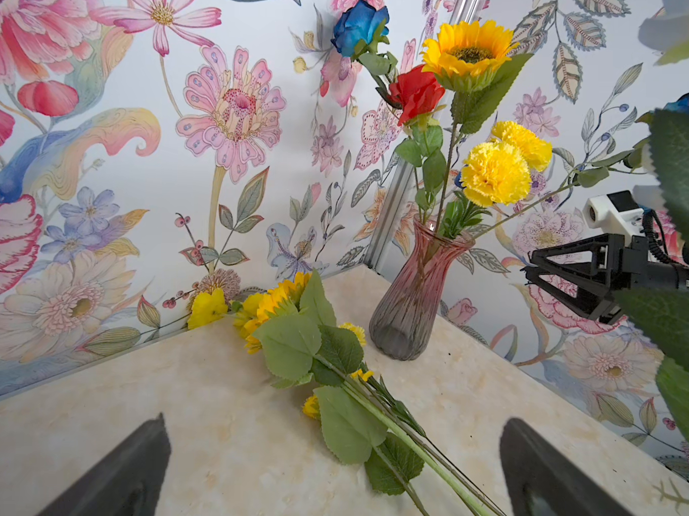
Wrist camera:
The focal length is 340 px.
[INFO] viewer distance to the spot at column 176, row 339: 46 cm
[INFO] closer: the spot at column 330, row 21 or the spot at column 613, row 104: the spot at column 330, row 21
[INFO] the spot at column 378, row 435 observed depth: 40 cm
[INFO] nearer of the spot at column 432, row 337 and the spot at column 677, row 218: the spot at column 677, row 218
[INFO] depth of the spot at column 111, row 103: 30 cm
[INFO] the spot at column 176, row 339 distance from the spot at column 111, row 103: 28 cm
